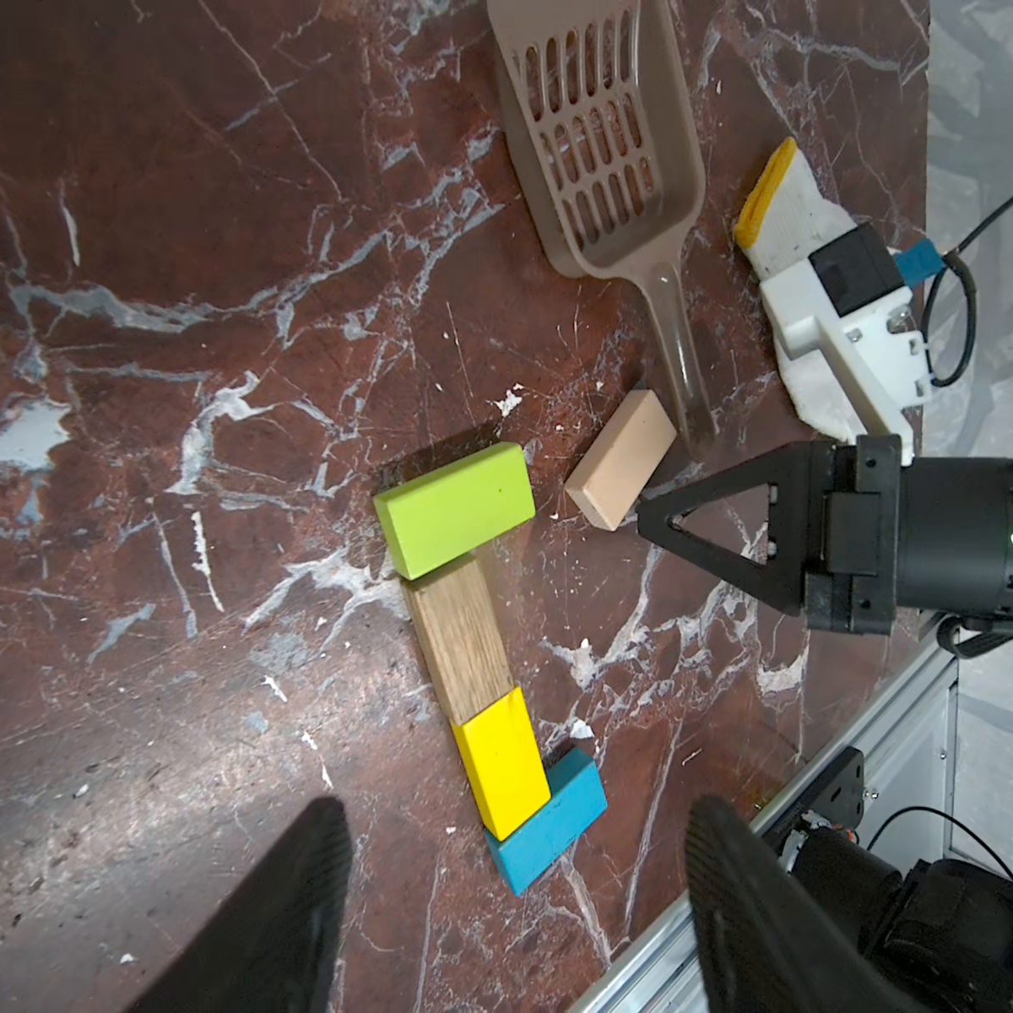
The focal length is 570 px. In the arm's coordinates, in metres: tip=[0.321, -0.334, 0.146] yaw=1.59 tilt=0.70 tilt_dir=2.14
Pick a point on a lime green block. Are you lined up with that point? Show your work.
Lime green block: pixel (468, 501)
Where the gripper would land, going straight down: (299, 615)
Error right in the image ~ 0.060 m
Error up in the image ~ 0.036 m
Image right, in the arm's axes = (cos(yaw), sin(yaw)) = (cos(1.59), sin(1.59)) = (-0.019, 1.000)
Image up, in the arm's axes = (-sin(yaw), cos(yaw)) = (-1.000, -0.019)
Move = error right * image right + error up * image up = 0.060 * (-0.019, 1.000) + 0.036 * (-1.000, -0.019) = (-0.037, 0.059) m
Target = tip + move = (0.321, -0.334) + (-0.037, 0.059) = (0.284, -0.275) m
Distance to move = sqrt((-0.037)**2 + 0.059**2) = 0.070 m
Lined up (within 0.02 m)? 0.070 >= 0.02, so no
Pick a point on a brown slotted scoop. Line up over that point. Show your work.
Brown slotted scoop: pixel (598, 103)
Where the gripper would land, going straight down: (299, 615)
Error right in the image ~ 0.131 m
Error up in the image ~ 0.193 m
Image right, in the arm's axes = (cos(yaw), sin(yaw)) = (cos(1.59), sin(1.59)) = (-0.019, 1.000)
Image up, in the arm's axes = (-sin(yaw), cos(yaw)) = (-1.000, -0.019)
Move = error right * image right + error up * image up = 0.131 * (-0.019, 1.000) + 0.193 * (-1.000, -0.019) = (-0.195, 0.127) m
Target = tip + move = (0.321, -0.334) + (-0.195, 0.127) = (0.126, -0.207) m
Distance to move = sqrt((-0.195)**2 + 0.127**2) = 0.233 m
Lined up before the move (within 0.02 m)? 0.233 >= 0.02, so no
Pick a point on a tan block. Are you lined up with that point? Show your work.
Tan block: pixel (620, 462)
Where the gripper would land, going straight down: (299, 615)
Error right in the image ~ 0.141 m
Error up in the image ~ 0.047 m
Image right, in the arm's axes = (cos(yaw), sin(yaw)) = (cos(1.59), sin(1.59)) = (-0.019, 1.000)
Image up, in the arm's axes = (-sin(yaw), cos(yaw)) = (-1.000, -0.019)
Move = error right * image right + error up * image up = 0.141 * (-0.019, 1.000) + 0.047 * (-1.000, -0.019) = (-0.050, 0.140) m
Target = tip + move = (0.321, -0.334) + (-0.050, 0.140) = (0.271, -0.194) m
Distance to move = sqrt((-0.050)**2 + 0.140**2) = 0.149 m
Lined up (within 0.02 m)? 0.149 >= 0.02, so no
